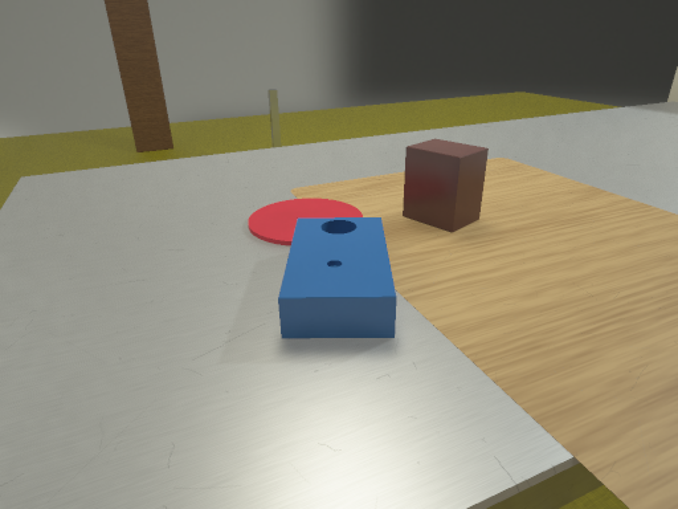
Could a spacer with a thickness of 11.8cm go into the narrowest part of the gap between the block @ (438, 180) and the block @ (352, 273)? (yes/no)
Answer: no
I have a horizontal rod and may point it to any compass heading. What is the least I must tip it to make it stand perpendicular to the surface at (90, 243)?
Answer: 90 deg
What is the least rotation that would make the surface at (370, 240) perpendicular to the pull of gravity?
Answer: 0 deg
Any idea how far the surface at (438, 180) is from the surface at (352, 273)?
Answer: 14.8cm
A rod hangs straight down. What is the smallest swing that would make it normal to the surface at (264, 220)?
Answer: 0 deg
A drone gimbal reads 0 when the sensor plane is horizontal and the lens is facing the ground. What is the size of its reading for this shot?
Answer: 63 deg
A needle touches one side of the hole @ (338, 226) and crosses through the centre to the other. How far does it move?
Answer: 2.6cm
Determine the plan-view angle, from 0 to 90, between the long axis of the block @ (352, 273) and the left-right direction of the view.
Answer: 89 deg
